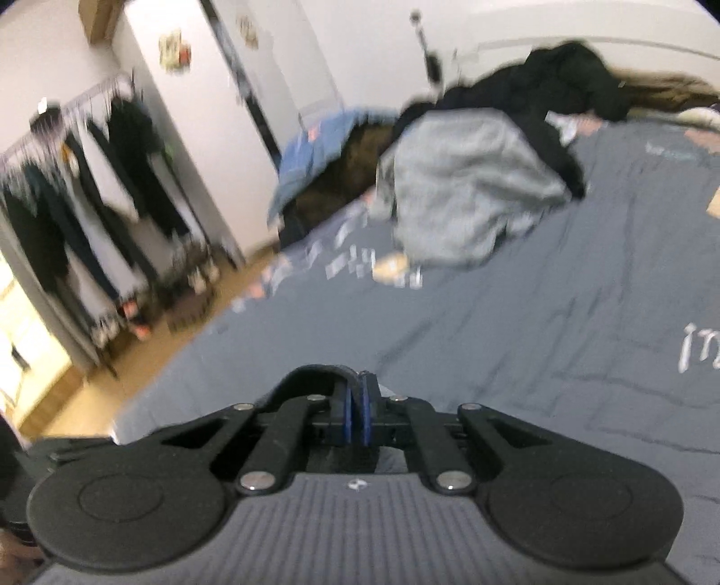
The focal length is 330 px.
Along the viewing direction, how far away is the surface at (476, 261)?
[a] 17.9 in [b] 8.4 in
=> [a] 17.9 in
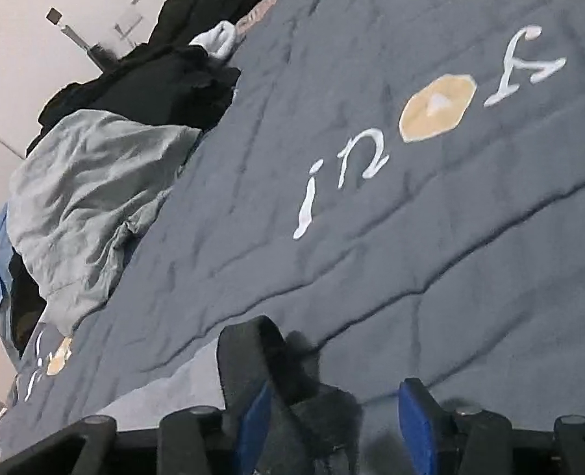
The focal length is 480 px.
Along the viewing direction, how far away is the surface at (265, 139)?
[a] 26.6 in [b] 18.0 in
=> [b] 18.0 in
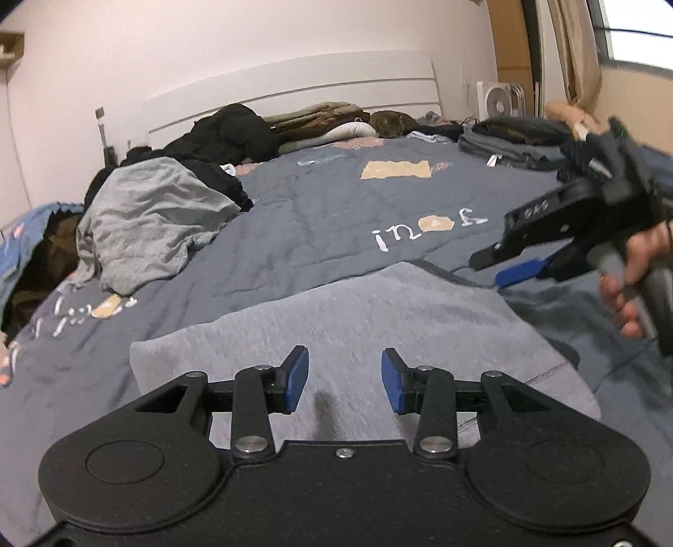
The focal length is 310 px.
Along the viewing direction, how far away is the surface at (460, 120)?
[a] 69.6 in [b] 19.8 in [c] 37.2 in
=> [a] 69.6 in
